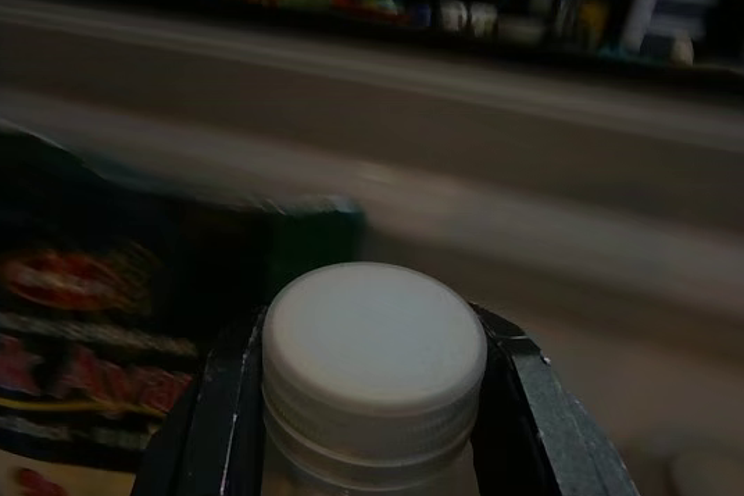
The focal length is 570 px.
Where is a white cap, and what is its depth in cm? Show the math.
Pixel: (376, 350)
Edges: (265, 375), (480, 375)
Apparent size = 480 - 265 = 215 px
Actual size ≈ 3.1 cm
Depth = focal length × actual size / apparent size = 570 × 3.1 / 215 = 8.2 cm
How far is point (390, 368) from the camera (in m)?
0.078
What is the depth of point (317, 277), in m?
0.094
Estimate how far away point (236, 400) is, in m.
0.074
